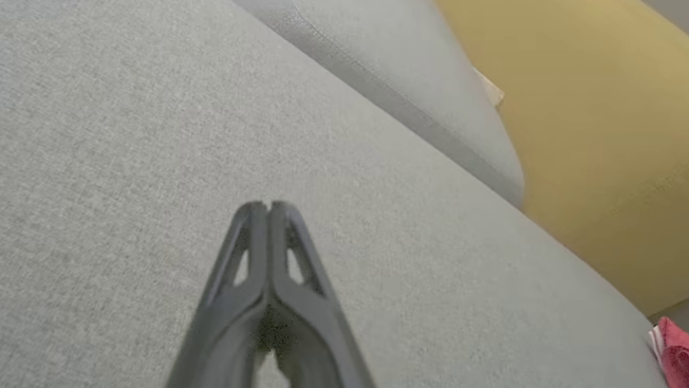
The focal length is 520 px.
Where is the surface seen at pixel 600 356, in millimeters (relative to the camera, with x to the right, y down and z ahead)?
(215, 138, 474)

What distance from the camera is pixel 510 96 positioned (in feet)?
3.785

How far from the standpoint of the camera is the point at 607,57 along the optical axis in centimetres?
101.3

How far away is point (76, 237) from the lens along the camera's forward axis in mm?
184

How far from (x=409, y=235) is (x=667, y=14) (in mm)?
1351

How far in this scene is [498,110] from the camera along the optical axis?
1.160 m

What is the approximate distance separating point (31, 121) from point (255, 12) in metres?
0.560

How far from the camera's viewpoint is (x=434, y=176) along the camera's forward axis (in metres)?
0.475

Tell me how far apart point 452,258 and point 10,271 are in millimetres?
290

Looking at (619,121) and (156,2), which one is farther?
(619,121)

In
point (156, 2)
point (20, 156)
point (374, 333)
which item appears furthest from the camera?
point (156, 2)

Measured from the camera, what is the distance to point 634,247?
2.917 ft

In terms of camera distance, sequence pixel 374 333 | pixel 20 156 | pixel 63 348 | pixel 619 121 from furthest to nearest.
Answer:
pixel 619 121, pixel 374 333, pixel 20 156, pixel 63 348

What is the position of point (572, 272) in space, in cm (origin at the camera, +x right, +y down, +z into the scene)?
(23.7, 8.2, 58.7)

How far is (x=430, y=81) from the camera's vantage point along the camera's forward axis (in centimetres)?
81.2

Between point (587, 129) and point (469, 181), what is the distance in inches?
20.17

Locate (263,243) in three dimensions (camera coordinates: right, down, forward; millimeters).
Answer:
(-14, 9, 89)

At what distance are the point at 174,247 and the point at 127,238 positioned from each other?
0.071 feet

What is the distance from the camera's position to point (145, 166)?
0.744ft

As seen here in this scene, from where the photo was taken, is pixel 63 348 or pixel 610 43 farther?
pixel 610 43

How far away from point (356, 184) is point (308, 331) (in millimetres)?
279

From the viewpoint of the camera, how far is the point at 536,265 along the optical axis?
1.635ft

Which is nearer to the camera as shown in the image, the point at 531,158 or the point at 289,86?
the point at 289,86
